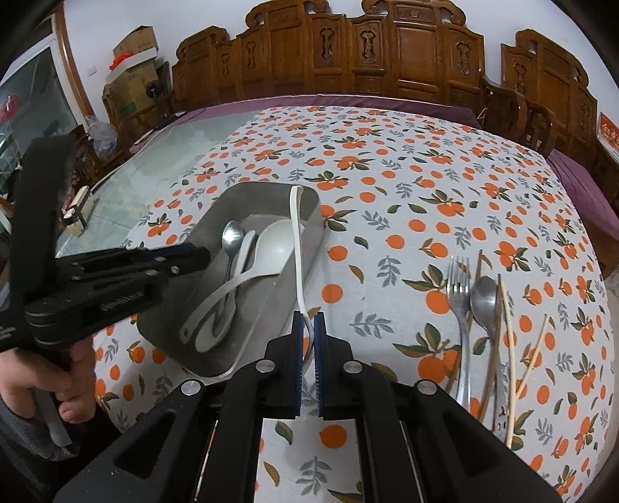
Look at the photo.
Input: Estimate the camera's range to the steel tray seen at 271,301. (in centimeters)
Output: 17.6 cm.
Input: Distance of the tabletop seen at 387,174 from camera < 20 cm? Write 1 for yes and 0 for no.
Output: 0
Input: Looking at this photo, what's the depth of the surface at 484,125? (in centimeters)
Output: 67.3 cm.
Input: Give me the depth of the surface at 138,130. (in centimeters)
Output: 123.6 cm.
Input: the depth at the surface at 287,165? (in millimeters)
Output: 385 mm.
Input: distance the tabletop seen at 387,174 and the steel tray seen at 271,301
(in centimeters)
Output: 27.1 cm.
